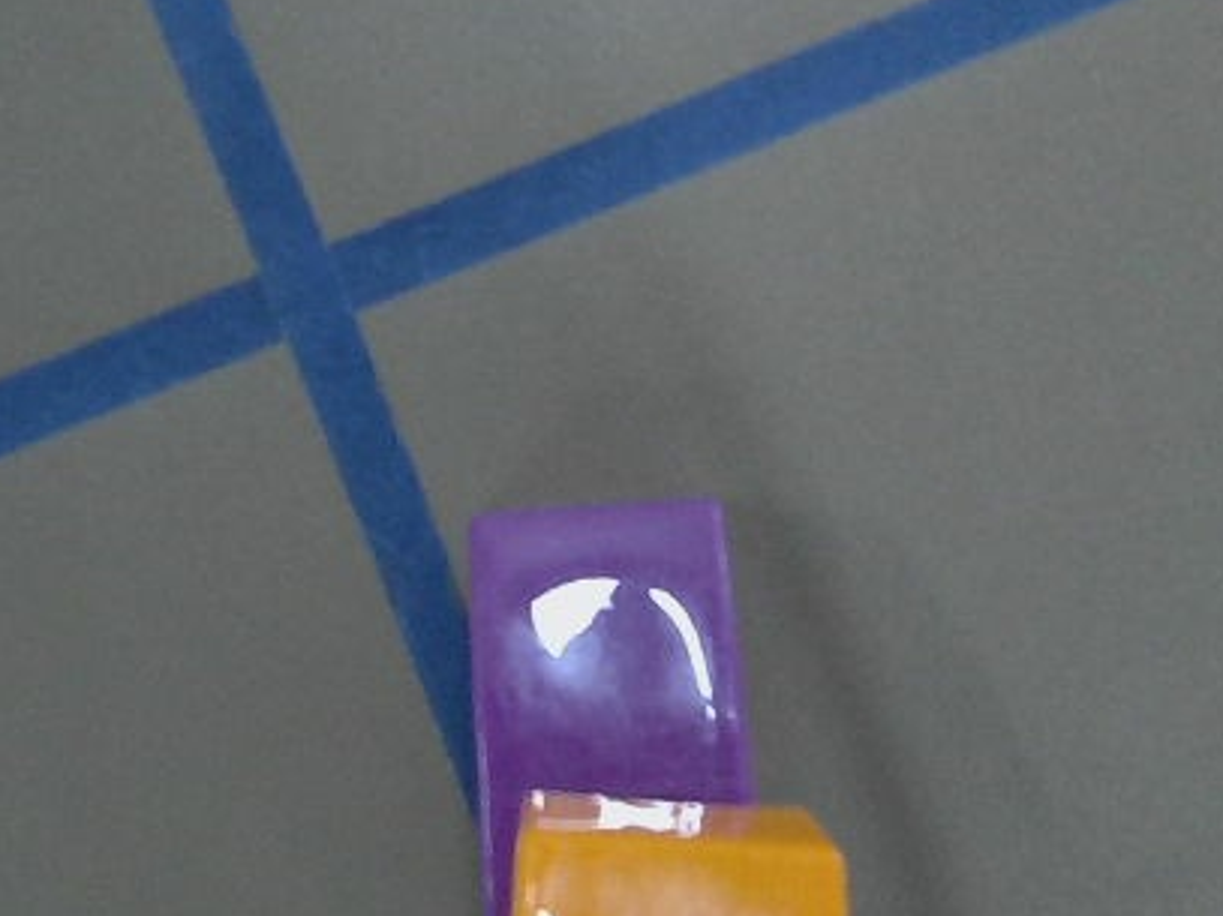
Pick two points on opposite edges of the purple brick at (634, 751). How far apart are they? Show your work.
Real size ≈ 3.2 cm
Opposite edges: (477, 761), (750, 745)
Size in the image = sqrt((750 - 477)^2 + (761 - 745)^2) = 273 px
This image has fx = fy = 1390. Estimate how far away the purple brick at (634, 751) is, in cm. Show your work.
Depth = focal length * real size / size in the image = 1390 * 3.2 / 273 = 16.3 cm
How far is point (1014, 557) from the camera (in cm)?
18.6
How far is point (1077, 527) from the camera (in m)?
0.185
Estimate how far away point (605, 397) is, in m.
0.189
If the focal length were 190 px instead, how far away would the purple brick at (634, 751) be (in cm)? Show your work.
Depth = focal length * real size / size in the image = 190 * 3.2 / 273 = 2.2 cm
